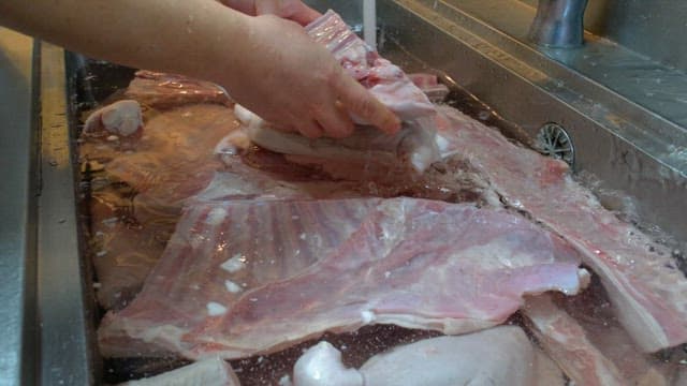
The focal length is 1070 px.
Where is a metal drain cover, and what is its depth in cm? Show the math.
Position in the image: (556, 143)
Edge pixels: (541, 127), (574, 161)
Size in the image = √((574 − 541)² + (161 − 127)²) = 47 px
Physical size ≈ 5.0 cm
Distance = focal length × physical size / size in the image = 1070 × 5.0 / 47 = 113.8 cm
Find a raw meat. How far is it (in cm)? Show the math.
Position in the image: (335, 276)
Edge pixels: (107, 314), (571, 250)
Size in the image = √((571 − 107)² + (314 − 250)²) = 468 px
Physical size ≈ 38.8 cm
Distance = focal length × physical size / size in the image = 1070 × 38.8 / 468 = 88.7 cm
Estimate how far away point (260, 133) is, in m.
1.032
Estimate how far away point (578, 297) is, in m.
0.882
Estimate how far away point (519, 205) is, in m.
0.988
